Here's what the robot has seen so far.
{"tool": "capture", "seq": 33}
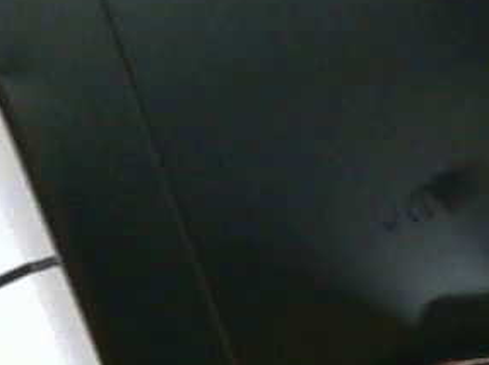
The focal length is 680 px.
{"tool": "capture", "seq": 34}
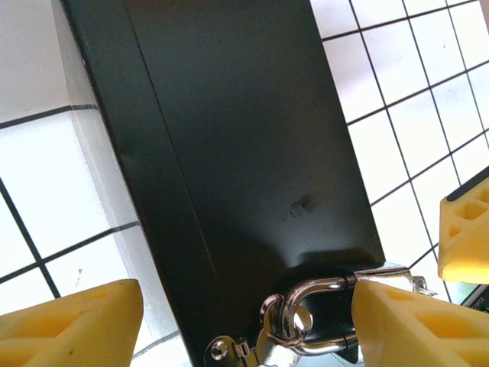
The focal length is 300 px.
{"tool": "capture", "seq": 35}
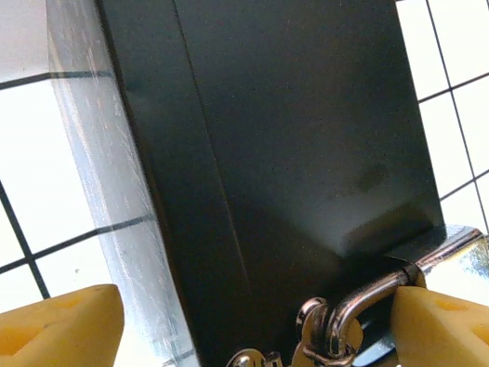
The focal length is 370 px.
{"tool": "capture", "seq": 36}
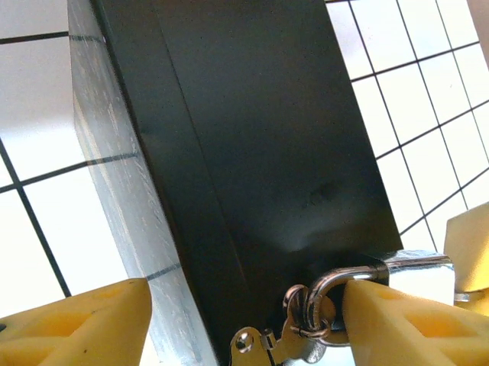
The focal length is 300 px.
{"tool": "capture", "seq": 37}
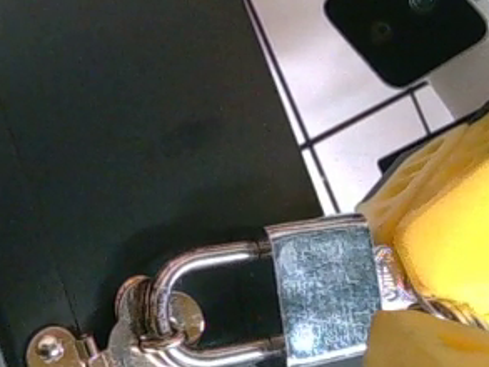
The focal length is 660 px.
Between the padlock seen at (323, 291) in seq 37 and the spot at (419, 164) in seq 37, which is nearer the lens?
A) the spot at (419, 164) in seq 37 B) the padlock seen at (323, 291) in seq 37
B) the padlock seen at (323, 291) in seq 37
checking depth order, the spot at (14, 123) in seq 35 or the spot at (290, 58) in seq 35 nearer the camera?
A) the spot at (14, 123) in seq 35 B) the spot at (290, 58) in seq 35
B) the spot at (290, 58) in seq 35
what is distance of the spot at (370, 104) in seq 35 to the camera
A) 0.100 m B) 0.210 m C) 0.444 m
A) 0.100 m
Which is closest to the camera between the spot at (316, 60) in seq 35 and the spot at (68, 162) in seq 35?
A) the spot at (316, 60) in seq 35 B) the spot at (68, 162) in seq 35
A) the spot at (316, 60) in seq 35
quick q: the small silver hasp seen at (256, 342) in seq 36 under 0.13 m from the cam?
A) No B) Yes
B) Yes
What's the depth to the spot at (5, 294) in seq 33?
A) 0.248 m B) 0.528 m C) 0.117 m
A) 0.248 m
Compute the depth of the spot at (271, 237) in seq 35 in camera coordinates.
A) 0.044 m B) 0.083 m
B) 0.083 m
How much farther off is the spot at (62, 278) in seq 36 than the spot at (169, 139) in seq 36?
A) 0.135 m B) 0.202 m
A) 0.135 m
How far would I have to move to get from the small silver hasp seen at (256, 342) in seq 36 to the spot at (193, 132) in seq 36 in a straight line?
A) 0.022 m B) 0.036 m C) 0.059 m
C) 0.059 m
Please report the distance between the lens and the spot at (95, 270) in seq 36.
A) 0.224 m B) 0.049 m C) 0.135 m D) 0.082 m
A) 0.224 m
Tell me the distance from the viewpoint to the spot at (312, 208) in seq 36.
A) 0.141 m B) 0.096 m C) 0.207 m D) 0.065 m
B) 0.096 m
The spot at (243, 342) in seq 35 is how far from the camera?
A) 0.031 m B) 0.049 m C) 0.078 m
C) 0.078 m
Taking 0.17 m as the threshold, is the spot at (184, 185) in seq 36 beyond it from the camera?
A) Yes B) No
B) No
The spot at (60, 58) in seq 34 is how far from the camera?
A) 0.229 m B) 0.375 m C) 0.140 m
A) 0.229 m
